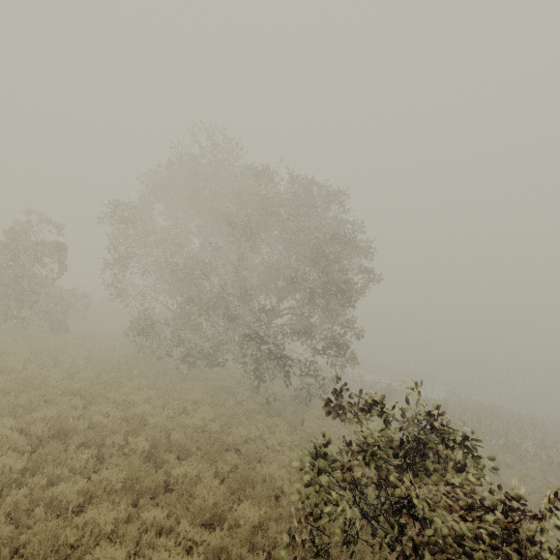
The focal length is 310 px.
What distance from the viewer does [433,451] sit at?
201 inches

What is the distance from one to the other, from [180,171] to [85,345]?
11820 mm

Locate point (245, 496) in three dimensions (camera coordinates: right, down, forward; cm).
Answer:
(-77, 483, 712)

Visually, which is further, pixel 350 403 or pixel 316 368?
pixel 316 368

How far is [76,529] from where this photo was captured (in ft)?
17.7

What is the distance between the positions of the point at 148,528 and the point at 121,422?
4.42 m

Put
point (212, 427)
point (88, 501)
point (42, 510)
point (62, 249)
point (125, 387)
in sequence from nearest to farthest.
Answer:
point (42, 510), point (88, 501), point (212, 427), point (125, 387), point (62, 249)

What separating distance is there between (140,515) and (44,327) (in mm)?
17669

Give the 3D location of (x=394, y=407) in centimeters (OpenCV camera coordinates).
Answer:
(194, 214, 525)

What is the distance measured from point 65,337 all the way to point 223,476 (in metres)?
16.0

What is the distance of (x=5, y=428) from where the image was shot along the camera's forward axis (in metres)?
7.16

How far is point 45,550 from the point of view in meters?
4.85

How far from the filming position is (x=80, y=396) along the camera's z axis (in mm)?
11270

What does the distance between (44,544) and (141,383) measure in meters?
8.82

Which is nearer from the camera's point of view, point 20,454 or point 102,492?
point 102,492

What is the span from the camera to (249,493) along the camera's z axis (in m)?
7.27

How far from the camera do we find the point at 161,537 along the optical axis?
5.45 m

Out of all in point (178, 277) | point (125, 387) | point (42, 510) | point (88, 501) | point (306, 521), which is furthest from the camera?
point (178, 277)

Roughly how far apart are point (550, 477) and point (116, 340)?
84.7 feet

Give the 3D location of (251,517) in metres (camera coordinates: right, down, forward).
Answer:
(-0.54, 4.61, 6.21)

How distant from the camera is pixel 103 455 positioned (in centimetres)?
788

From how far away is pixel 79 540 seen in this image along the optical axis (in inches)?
206

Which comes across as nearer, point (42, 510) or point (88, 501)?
point (42, 510)
